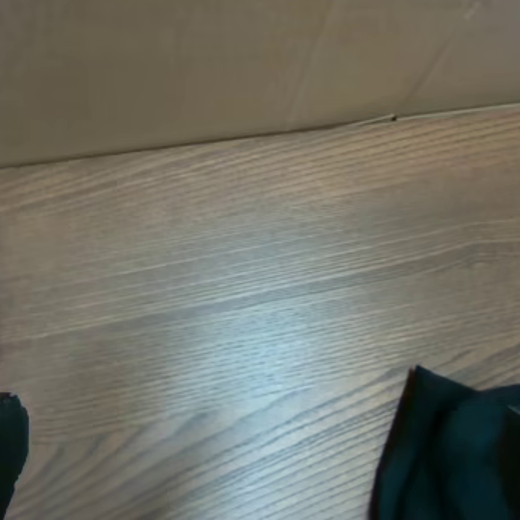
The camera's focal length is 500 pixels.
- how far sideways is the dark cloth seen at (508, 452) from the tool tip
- 4.7 cm to the right
